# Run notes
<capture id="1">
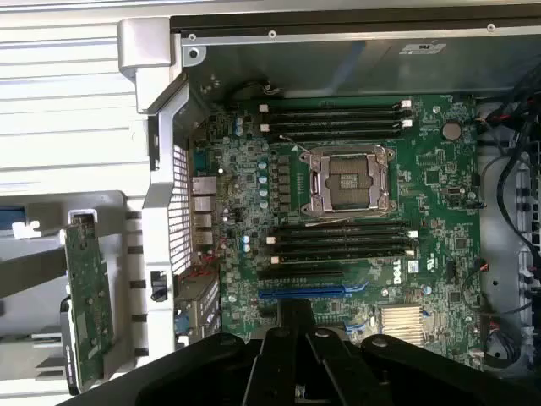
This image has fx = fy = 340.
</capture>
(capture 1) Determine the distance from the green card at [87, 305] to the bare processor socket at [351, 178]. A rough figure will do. About 29 centimetres
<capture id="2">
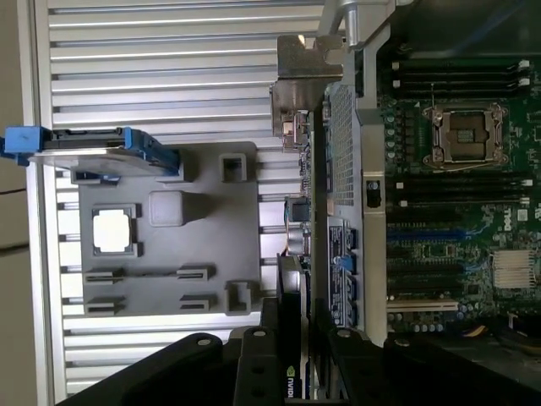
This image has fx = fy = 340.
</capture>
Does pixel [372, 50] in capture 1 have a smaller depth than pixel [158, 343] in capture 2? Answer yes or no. Yes
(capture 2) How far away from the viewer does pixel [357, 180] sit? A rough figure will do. About 25 centimetres
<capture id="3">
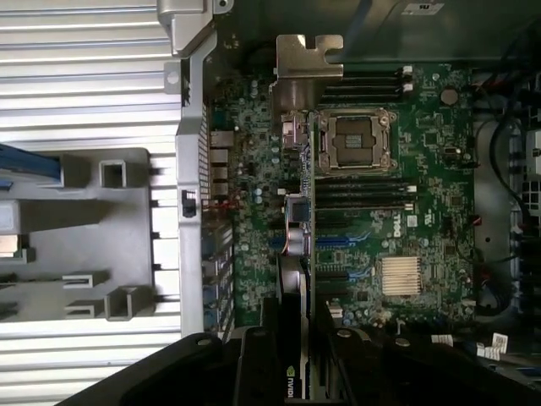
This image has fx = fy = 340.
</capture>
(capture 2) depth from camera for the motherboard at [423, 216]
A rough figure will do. About 39 centimetres
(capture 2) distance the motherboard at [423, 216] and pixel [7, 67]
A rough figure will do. About 143 centimetres
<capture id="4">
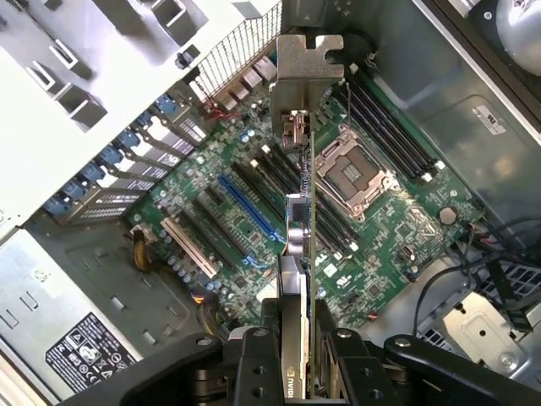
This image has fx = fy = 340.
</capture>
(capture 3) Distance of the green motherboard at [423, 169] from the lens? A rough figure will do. About 39 centimetres
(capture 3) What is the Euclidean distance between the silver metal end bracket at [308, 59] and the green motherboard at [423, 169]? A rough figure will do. About 30 centimetres
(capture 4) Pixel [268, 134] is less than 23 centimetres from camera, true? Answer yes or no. No
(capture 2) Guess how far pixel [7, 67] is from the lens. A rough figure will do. About 115 centimetres
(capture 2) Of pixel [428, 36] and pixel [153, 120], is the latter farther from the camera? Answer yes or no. Yes
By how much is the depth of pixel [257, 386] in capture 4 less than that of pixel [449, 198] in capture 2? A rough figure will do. 31 centimetres
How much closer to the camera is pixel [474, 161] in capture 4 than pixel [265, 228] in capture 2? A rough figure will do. 7 centimetres
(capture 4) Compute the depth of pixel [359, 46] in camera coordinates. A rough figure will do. About 36 centimetres
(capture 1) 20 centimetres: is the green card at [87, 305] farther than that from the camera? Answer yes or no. Yes
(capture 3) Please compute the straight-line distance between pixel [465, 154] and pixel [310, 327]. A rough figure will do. About 35 centimetres
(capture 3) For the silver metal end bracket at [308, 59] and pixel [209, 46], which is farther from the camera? Pixel [209, 46]
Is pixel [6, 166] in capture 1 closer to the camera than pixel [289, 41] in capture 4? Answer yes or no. No
